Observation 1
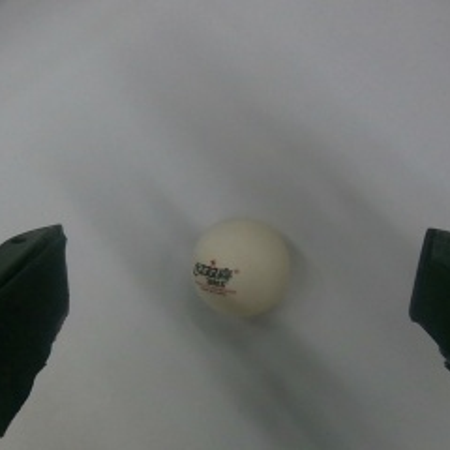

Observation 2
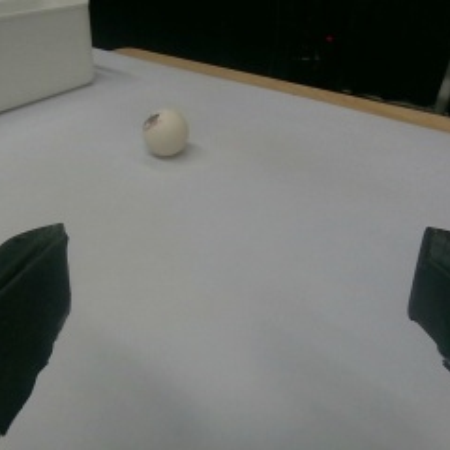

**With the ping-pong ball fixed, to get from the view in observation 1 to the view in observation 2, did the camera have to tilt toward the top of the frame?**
No.

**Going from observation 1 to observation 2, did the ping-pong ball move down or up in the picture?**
Up.

